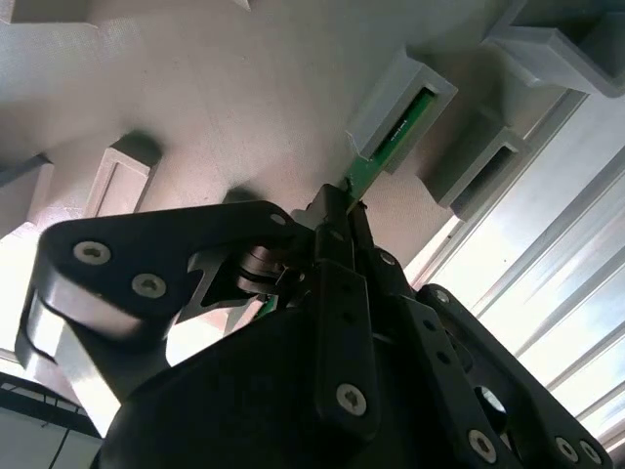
**Where along the depth axis is the point at x=94, y=289, counting from the camera? A rough figure will do.**
About 3in.

**Would you say the point at x=86, y=68 lies more than 3in from where the camera is?**
Yes.

**Say the depth of the point at x=468, y=277. A rough figure will do.**
About 8in.

**Tell me if the point at x=528, y=70 is nearer to the camera than 3in.**
No.

**The point at x=319, y=392 nearer to the lens than the point at x=230, y=143?**
Yes.

**What's the camera depth reading for the point at x=407, y=246? A rough figure will do.**
About 7in.

